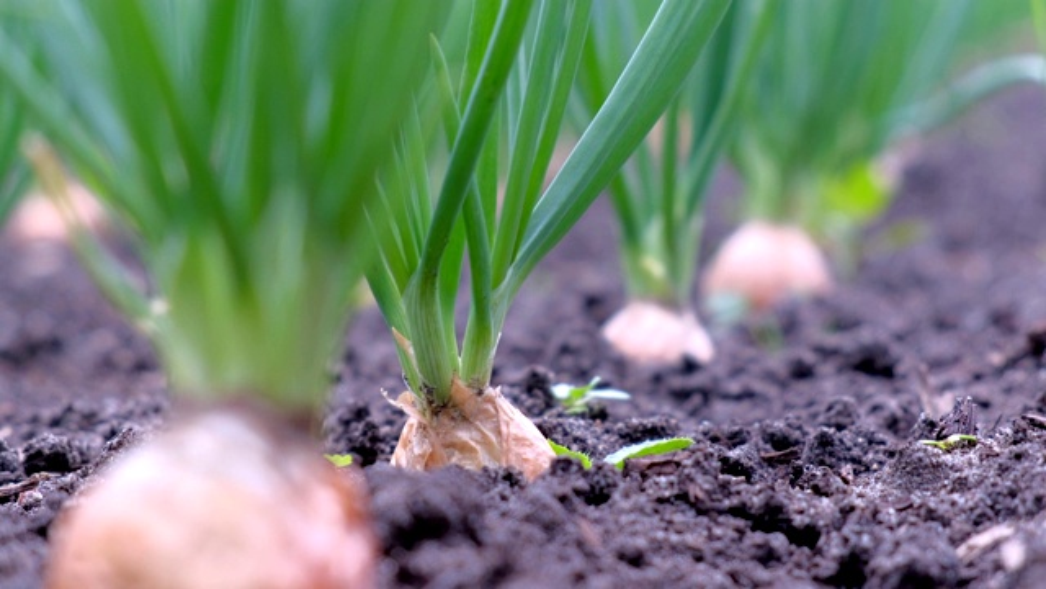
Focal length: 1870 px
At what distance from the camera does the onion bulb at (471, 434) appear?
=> 50 cm
